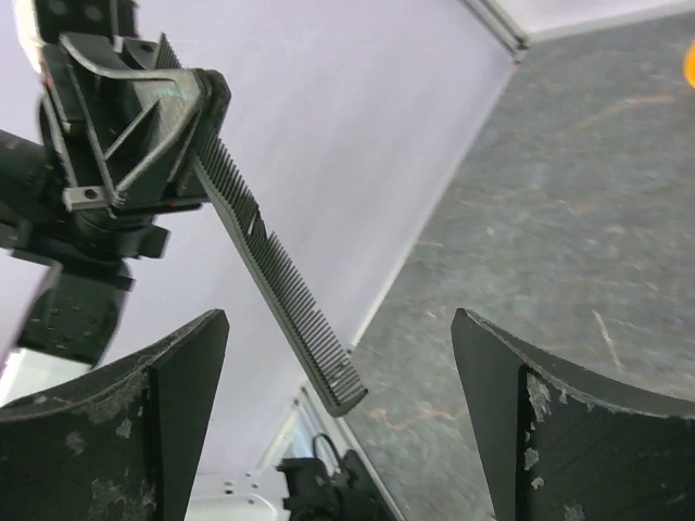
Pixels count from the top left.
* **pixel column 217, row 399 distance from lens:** 31.1 inches
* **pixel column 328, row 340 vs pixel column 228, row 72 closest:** pixel column 328, row 340
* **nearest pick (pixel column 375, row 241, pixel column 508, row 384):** pixel column 508, row 384
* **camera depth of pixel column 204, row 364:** 5.0 inches
